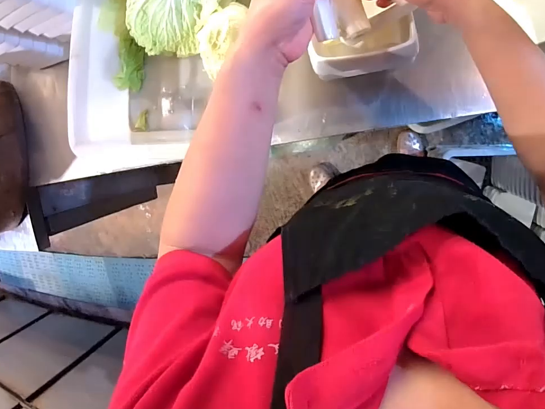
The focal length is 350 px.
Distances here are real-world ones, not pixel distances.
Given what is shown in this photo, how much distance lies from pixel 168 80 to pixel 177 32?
113 mm

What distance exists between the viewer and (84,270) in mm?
1745

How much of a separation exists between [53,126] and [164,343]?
61.7 centimetres

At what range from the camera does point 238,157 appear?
0.295 meters

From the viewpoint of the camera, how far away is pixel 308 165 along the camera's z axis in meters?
1.291

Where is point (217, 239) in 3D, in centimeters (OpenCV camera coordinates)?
(-5.0, 3.2, 31.0)

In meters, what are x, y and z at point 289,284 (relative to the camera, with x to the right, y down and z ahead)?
(0.011, 0.053, 0.226)

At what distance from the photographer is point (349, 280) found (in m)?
0.217

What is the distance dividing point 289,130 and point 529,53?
34.4cm

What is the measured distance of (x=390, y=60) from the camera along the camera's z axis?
0.345 m

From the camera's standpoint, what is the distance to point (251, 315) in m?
0.211

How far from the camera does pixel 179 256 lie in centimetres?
29.1

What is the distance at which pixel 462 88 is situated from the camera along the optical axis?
1.362 feet

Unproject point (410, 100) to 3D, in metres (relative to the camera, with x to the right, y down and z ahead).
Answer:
(0.190, -0.141, 0.436)

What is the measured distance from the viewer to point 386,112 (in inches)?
17.67
